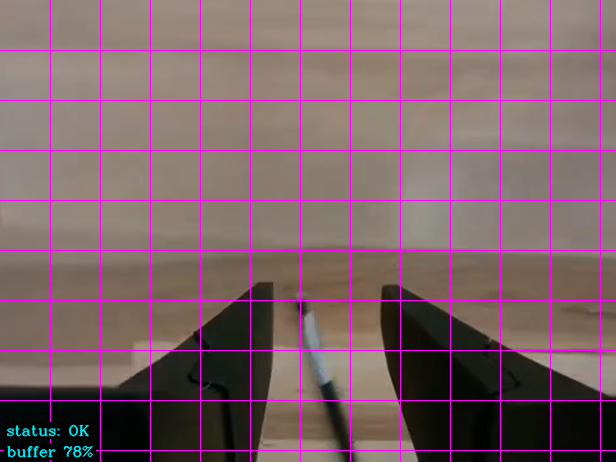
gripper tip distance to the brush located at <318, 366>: 3.4 in
